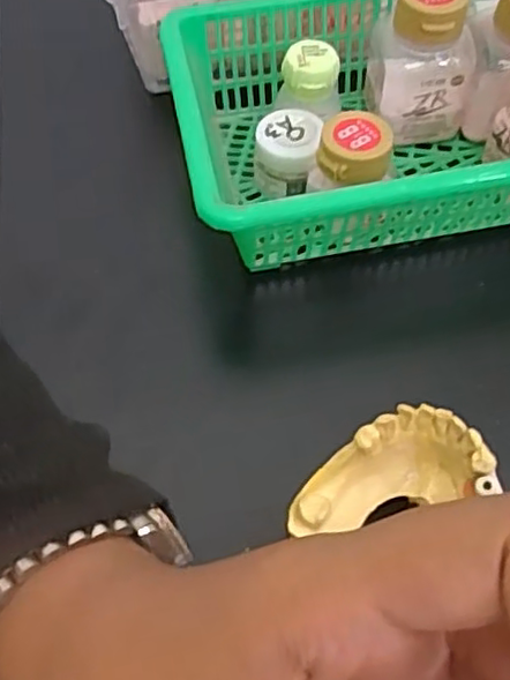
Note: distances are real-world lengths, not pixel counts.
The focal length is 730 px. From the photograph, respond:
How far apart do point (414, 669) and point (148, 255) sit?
0.791 feet

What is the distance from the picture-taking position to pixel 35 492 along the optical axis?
0.17 m

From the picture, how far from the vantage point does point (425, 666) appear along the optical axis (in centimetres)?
12.7

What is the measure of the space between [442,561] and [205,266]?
232 millimetres

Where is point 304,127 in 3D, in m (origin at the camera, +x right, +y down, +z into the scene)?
(0.022, -0.093, 0.315)

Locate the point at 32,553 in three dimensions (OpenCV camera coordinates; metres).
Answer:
(-0.051, 0.048, 0.168)

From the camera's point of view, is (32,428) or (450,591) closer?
(450,591)

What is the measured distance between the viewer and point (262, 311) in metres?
0.33

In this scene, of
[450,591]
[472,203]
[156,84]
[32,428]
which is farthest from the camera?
[156,84]

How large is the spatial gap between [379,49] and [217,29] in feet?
0.25

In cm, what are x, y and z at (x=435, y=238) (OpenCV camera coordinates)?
(8.0, -4.5, 31.7)

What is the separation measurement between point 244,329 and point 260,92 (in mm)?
127

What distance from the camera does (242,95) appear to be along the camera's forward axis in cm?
35.6

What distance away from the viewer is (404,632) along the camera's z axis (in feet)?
0.38

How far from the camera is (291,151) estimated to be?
30.8 centimetres

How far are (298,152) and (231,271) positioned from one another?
0.06 m

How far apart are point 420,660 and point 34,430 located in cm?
12.0

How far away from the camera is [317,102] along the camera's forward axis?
1.082ft

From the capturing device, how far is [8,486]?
17.4 cm

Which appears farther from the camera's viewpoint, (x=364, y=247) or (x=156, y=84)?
(x=156, y=84)

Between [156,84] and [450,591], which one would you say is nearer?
[450,591]

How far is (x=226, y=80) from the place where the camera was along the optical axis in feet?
1.15

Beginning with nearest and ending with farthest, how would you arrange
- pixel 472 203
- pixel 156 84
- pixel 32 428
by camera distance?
pixel 32 428 → pixel 472 203 → pixel 156 84
